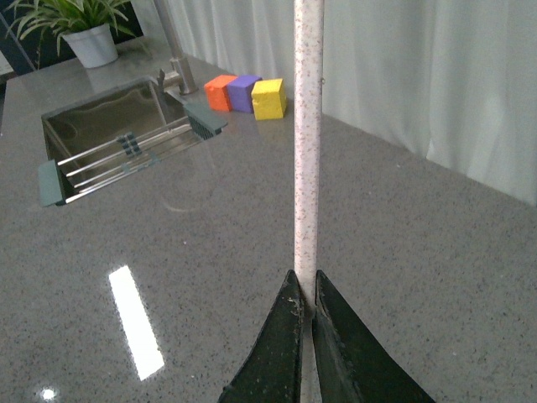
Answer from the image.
Suppose a toy car drives from the white pot @ (x=92, y=45) straight to the photo's left side. Does it have to cross the middle of the photo? Format: JSON
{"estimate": "no"}

In standard image coordinates, is the x value of the white pot @ (x=92, y=45) less than half the image width? Format: JSON
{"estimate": "yes"}

